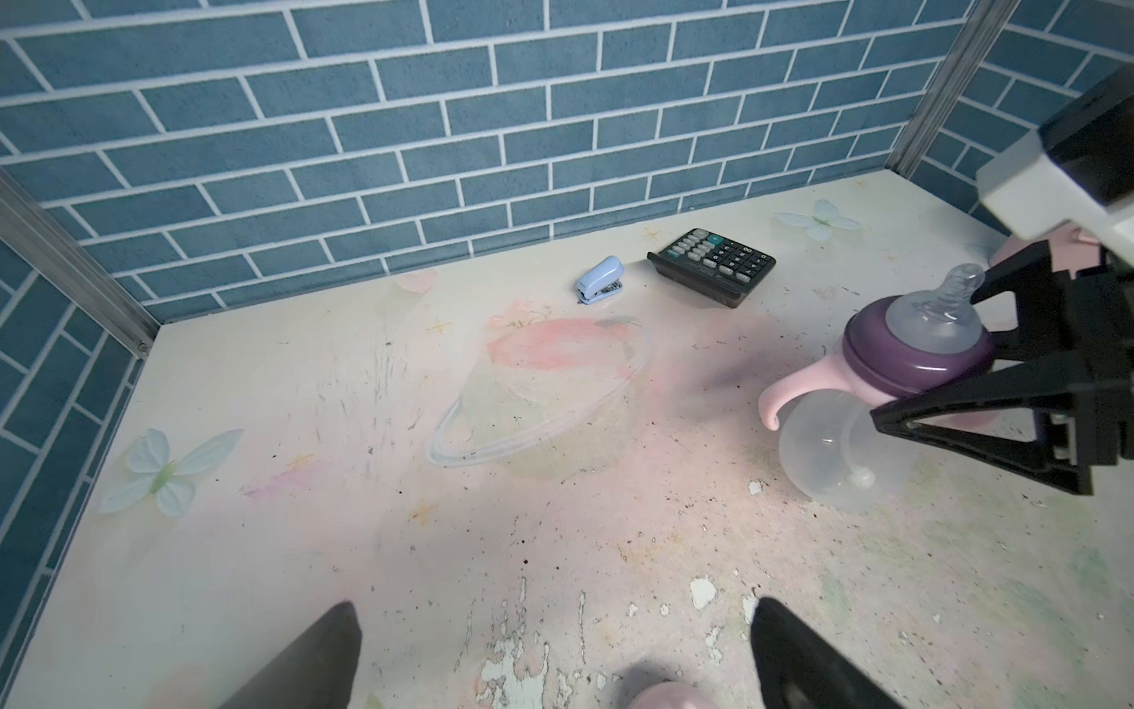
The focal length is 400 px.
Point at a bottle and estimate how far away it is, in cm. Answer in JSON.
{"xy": [915, 343], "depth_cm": 20.9}
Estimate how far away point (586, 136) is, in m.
0.516
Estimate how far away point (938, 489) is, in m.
0.337
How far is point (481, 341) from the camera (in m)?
0.450
